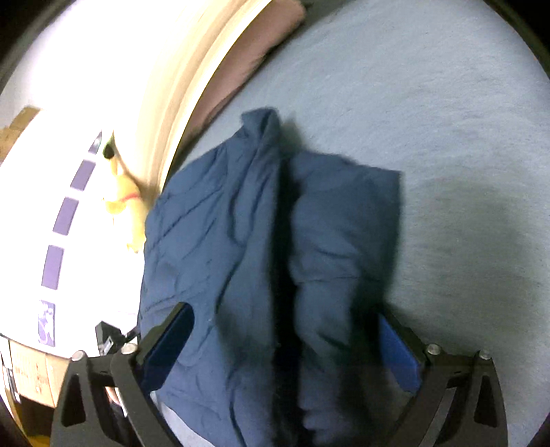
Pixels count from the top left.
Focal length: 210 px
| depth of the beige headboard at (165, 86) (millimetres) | 317 |
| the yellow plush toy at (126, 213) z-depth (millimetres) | 511 |
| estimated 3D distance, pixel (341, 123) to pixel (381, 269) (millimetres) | 124 |
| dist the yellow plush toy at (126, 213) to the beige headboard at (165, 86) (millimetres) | 384 |
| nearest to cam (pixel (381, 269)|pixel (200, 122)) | pixel (381, 269) |
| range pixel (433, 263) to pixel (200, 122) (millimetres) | 551 |
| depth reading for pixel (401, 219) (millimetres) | 102 |
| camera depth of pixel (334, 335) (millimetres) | 94 |
